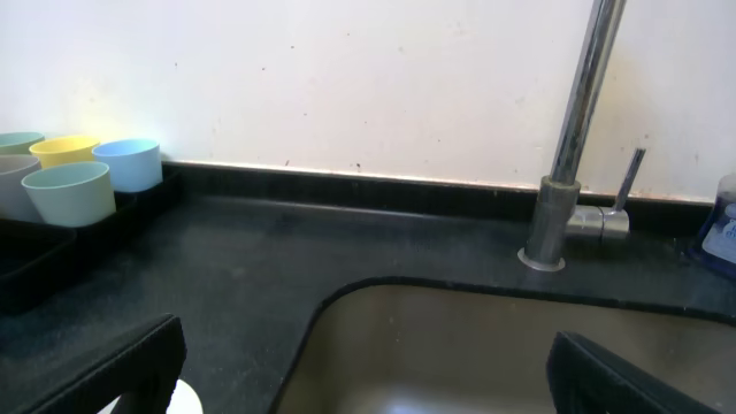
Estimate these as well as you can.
Which is closer to the camera if you compare the point at (277, 320) and the wall near (344, 79)?
the point at (277, 320)
Compute the depth of the faucet near (587, 93) in camera coordinates. I need it in centimeters. Round it.
32 centimetres
Compared with the point at (84, 101), is the point at (199, 330) farther from the camera? Yes or no?
no
distance from camera to the point at (200, 220)? I need it in centimeters. Round it.
49 centimetres
Tell me how far into the scene the point at (323, 339) sits, measured from the camera. I need it in centimeters. Round it.
31 centimetres
How far do you reckon the faucet near (587, 93) is from the wall near (344, 79)? I need it in centimeters. Round it.
26 centimetres
how far away is the point at (323, 339) from the point at (84, 101)
I need it in centimeters. Round it.
50 centimetres
Measure how far the point at (461, 128) and the point at (199, 330) are from each other. I need it in centimeters. Round it.
35 centimetres
